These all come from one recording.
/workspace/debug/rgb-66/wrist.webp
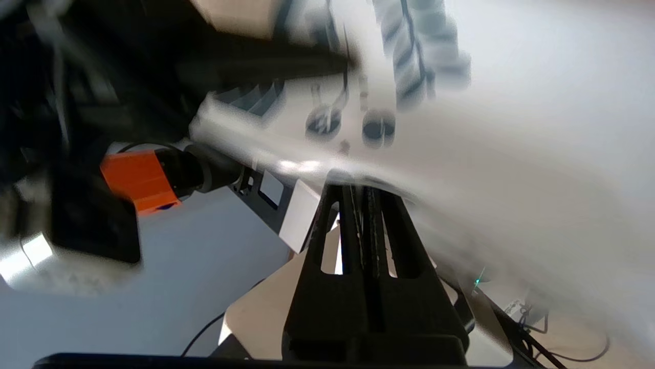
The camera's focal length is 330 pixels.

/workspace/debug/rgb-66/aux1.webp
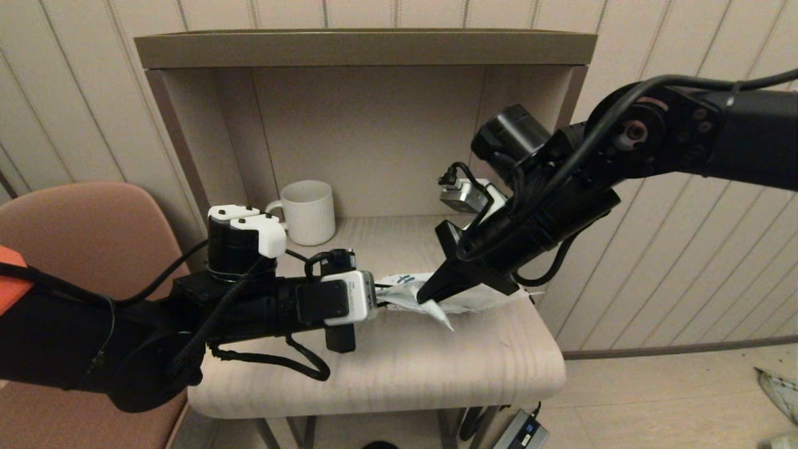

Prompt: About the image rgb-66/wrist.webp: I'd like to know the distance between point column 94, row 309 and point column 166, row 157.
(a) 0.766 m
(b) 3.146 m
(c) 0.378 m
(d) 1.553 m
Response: (a) 0.766 m

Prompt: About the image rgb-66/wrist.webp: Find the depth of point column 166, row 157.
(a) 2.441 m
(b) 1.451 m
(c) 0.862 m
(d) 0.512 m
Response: (d) 0.512 m

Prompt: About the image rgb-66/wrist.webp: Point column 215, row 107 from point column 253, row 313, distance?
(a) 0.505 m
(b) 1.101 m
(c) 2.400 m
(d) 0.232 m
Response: (d) 0.232 m

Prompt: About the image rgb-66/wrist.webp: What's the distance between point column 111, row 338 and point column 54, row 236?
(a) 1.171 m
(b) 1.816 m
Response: (a) 1.171 m

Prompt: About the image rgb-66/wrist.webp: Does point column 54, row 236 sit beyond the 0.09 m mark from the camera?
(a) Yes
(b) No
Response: (a) Yes

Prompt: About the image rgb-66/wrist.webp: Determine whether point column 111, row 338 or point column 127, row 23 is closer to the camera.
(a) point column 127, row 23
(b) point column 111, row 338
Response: (a) point column 127, row 23

